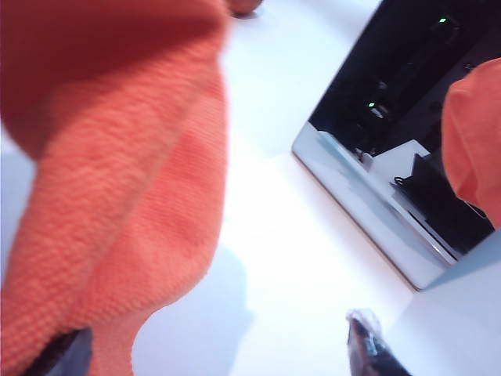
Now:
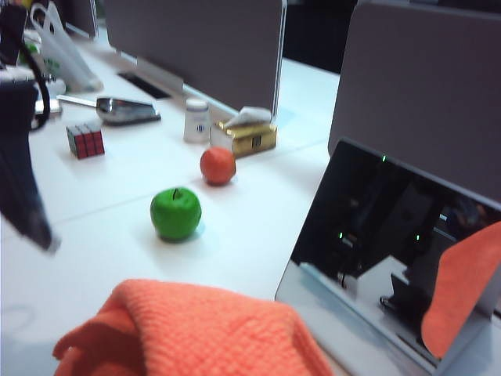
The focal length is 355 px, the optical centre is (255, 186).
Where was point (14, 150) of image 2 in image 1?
moved
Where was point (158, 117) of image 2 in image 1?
out of view
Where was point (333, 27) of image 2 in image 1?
out of view
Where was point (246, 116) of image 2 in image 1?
out of view
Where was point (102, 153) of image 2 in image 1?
out of view
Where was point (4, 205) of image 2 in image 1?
moved
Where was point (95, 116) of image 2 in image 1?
out of view
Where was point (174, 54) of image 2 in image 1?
out of view
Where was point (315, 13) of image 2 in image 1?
out of view
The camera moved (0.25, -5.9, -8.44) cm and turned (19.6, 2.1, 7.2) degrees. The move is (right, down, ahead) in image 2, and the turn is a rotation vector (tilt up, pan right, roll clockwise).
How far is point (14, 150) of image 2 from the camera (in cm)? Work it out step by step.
In image 1: it moved, so can't triangulate
Estimated depth ≈ 17.0 cm
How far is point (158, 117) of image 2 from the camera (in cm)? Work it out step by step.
In image 1: out of view, so can't triangulate
Estimated depth ≈ 102.1 cm
